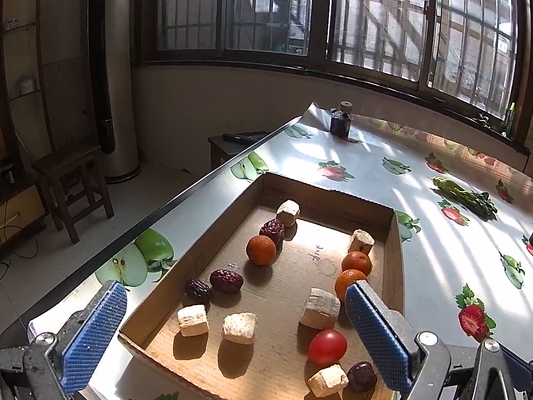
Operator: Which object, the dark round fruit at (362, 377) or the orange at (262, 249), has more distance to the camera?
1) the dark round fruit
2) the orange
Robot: 2
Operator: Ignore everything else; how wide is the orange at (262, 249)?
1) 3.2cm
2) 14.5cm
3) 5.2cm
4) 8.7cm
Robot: 1
